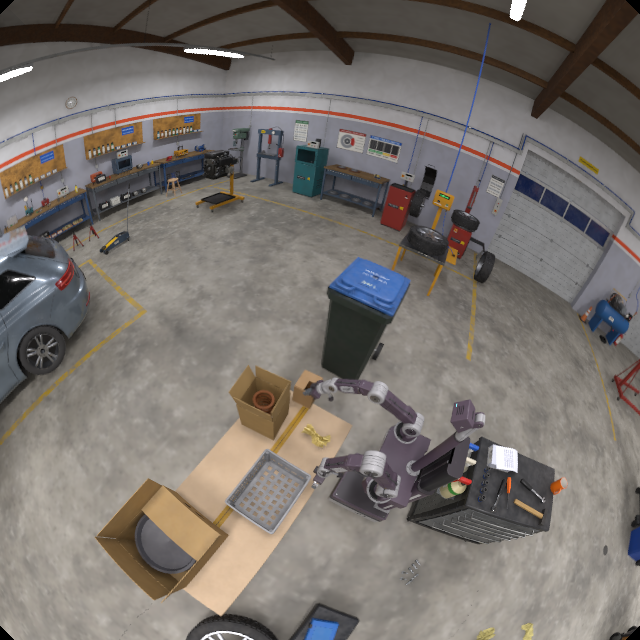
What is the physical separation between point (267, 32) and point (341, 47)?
1.828 m

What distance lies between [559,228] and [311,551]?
7537 millimetres

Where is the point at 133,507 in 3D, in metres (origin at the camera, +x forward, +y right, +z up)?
(0.849, -0.914, -0.919)

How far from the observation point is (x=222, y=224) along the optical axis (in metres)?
4.695

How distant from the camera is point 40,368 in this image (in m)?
1.740

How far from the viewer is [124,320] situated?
8.765 feet

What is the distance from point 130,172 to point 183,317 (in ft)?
16.494

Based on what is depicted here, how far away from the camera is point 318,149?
17.887 feet

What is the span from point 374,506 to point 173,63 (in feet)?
31.760

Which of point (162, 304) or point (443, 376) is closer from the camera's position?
point (443, 376)

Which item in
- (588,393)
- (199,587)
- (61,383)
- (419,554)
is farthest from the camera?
(588,393)

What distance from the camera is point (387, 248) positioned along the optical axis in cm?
481.8

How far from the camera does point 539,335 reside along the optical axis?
3.660 m

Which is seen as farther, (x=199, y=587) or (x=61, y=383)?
(x=61, y=383)

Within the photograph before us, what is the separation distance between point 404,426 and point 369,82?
6.968 metres

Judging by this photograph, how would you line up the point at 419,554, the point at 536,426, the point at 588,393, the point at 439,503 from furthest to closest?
the point at 588,393 → the point at 536,426 → the point at 419,554 → the point at 439,503

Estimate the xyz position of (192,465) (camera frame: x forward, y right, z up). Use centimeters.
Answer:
(174.7, -102.0, -116.4)

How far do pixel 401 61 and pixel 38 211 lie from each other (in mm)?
8584

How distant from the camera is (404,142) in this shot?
5.063m

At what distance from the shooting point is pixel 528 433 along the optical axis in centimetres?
226.4

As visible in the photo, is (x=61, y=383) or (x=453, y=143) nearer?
(x=61, y=383)

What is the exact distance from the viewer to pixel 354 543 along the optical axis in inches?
58.48

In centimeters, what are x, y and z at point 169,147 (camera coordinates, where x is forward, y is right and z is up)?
(577.7, -439.1, 503.3)
